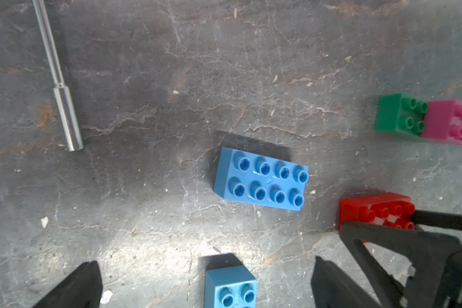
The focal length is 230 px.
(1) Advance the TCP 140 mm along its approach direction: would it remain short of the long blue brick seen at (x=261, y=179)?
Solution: no
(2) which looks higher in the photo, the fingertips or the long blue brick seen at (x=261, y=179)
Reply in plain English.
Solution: The long blue brick seen at (x=261, y=179) is higher in the photo.
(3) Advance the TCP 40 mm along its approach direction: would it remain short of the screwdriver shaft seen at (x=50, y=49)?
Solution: yes
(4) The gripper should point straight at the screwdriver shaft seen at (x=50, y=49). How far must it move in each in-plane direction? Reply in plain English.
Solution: That's 80 mm left and 76 mm up.
